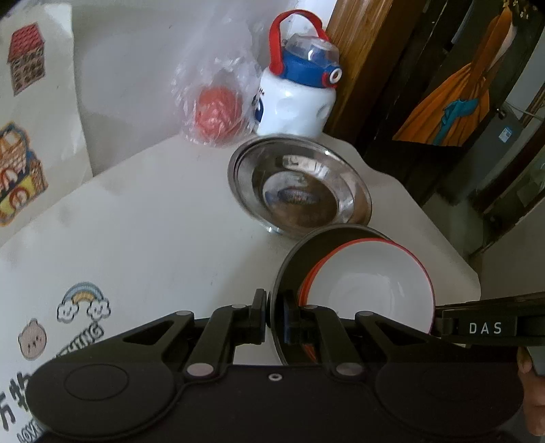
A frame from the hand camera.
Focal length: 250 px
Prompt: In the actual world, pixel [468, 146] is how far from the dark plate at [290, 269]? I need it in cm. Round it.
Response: 132 centimetres

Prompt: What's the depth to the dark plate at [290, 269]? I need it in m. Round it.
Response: 0.15 metres

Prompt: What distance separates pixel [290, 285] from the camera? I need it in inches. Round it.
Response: 6 inches

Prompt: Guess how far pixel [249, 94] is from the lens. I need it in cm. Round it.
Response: 29 centimetres

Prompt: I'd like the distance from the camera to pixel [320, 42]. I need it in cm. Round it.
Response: 24 centimetres

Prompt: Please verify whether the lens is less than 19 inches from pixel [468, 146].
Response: no

